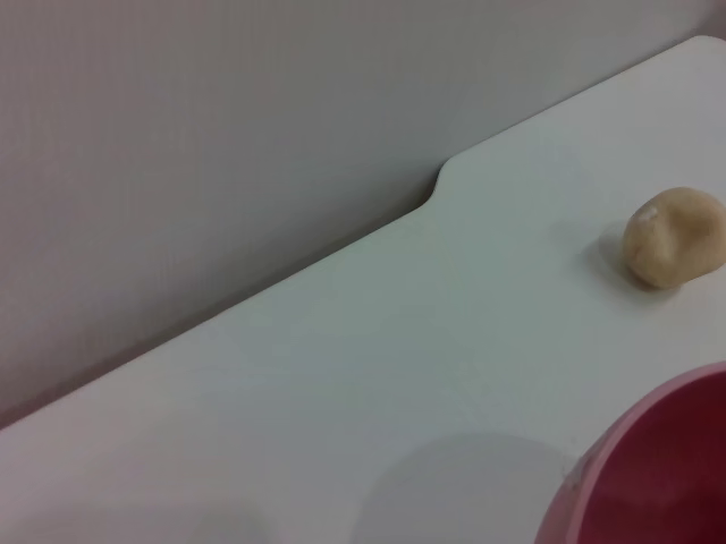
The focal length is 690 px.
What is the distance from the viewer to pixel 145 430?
0.31 meters

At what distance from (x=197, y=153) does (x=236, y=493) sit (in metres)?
0.15

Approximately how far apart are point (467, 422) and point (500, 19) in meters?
0.24

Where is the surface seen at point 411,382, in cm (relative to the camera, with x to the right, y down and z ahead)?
(2.8, 5.5, 35.0)

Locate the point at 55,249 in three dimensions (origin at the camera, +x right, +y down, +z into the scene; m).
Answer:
(-0.126, -0.010, 0.294)

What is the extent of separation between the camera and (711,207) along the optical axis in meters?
0.40

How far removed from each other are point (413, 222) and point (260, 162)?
121 millimetres

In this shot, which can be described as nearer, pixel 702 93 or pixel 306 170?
pixel 306 170

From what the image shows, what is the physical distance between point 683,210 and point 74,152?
0.33 meters

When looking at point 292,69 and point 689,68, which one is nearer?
point 292,69

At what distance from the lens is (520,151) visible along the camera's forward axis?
499mm

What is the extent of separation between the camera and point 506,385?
357 mm

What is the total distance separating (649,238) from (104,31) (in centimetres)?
31.0

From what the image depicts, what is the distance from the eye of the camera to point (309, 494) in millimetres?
303

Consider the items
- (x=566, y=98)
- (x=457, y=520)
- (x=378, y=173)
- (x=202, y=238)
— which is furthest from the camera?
(x=566, y=98)

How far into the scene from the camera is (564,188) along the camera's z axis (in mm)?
477

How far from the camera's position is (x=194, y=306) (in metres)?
0.39

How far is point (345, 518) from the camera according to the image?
0.30m

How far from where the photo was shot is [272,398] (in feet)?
1.09

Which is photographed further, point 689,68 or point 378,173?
point 689,68

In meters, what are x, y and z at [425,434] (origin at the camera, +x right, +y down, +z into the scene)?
(0.034, 0.077, 0.331)

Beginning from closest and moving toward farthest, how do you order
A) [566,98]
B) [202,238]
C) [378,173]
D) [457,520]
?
[457,520] → [202,238] → [378,173] → [566,98]

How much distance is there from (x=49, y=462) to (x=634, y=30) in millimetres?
526
